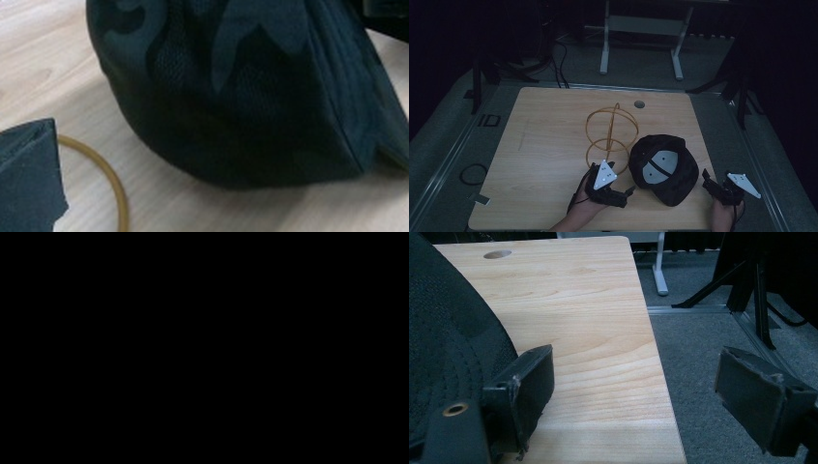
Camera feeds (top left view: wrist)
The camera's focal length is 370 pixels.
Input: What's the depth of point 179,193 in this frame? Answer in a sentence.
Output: Measured from the camera, point 179,193 is 23.0 cm away.
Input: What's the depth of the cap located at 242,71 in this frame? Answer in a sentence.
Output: Measured from the camera, the cap located at 242,71 is 13.7 cm away.
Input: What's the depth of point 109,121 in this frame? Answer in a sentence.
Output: Measured from the camera, point 109,121 is 27.6 cm away.
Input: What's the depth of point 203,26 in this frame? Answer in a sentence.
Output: Measured from the camera, point 203,26 is 13.7 cm away.
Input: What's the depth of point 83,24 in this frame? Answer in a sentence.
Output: Measured from the camera, point 83,24 is 37.6 cm away.
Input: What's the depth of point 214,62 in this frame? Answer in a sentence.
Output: Measured from the camera, point 214,62 is 13.9 cm away.
